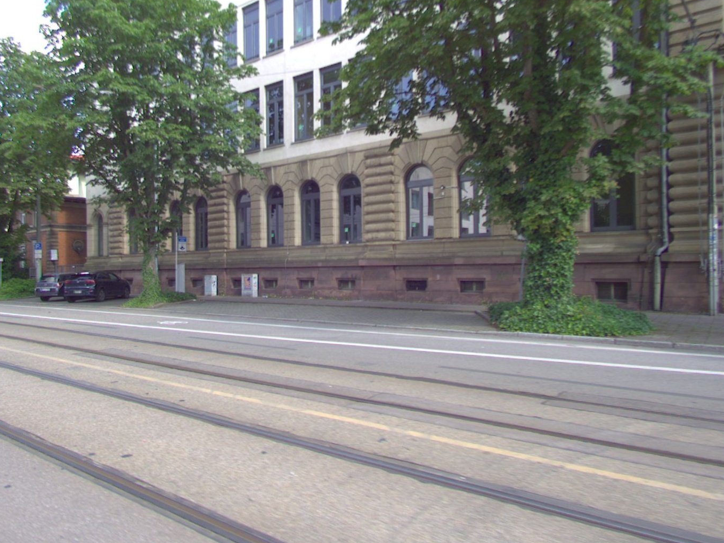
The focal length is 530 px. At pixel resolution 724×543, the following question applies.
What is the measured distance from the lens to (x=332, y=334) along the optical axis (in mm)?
12349

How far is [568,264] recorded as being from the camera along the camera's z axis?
12.8m

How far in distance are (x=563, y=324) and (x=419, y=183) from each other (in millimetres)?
10695

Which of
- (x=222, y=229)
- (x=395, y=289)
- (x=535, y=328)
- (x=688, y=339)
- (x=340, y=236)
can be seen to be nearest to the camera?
(x=688, y=339)

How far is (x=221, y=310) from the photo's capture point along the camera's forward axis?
64.0ft

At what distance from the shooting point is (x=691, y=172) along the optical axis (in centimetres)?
1621

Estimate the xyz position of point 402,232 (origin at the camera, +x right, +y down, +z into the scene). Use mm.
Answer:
(1583, -1551, 21715)

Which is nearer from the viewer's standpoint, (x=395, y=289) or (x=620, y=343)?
(x=620, y=343)

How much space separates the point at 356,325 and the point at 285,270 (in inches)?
426

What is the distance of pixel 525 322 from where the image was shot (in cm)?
1261

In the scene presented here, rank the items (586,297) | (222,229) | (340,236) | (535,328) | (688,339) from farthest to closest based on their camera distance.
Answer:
(222,229) > (340,236) > (586,297) > (535,328) > (688,339)

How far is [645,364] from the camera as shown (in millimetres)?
8740

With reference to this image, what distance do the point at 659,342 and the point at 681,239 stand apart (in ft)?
22.4

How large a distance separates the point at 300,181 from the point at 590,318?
15462 millimetres

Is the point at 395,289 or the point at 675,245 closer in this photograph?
the point at 675,245

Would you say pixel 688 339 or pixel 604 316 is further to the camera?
pixel 604 316

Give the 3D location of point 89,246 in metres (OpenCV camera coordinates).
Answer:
(-19.61, -1.68, 36.19)

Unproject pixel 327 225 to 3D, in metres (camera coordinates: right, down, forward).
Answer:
(-1.55, -2.00, 23.64)

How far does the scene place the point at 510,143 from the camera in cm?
1343

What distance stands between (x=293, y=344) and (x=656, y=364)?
20.1 ft

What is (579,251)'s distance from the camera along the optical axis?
13.0m

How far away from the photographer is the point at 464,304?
786 inches

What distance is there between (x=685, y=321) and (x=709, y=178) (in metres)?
4.14
